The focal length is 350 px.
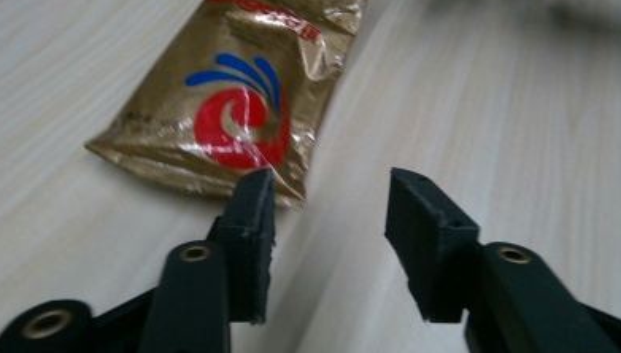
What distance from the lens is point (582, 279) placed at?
0.156m

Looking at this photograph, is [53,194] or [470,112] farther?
[470,112]

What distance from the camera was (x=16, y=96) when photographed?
16.4 cm

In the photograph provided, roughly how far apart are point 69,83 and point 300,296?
15.7 cm

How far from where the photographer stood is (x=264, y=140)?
0.148 meters

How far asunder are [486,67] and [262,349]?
210mm

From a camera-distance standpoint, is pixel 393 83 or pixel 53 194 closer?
pixel 53 194

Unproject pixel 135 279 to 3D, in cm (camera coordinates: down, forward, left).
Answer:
(3.9, 13.0, 6.7)

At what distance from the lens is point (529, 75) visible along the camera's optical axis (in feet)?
0.736

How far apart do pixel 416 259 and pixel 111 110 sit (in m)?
0.158

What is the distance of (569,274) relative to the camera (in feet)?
0.513

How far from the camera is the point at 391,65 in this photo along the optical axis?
21.1 centimetres

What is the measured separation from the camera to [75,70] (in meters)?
0.177

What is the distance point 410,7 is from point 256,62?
142 mm

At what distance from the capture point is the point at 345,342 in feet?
0.425

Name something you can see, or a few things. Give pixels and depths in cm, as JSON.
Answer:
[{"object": "gold packet", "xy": [239, 104], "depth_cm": 15.1}]

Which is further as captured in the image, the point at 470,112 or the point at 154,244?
the point at 470,112

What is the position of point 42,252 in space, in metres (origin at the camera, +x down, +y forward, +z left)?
(0.029, 0.130, 0.104)
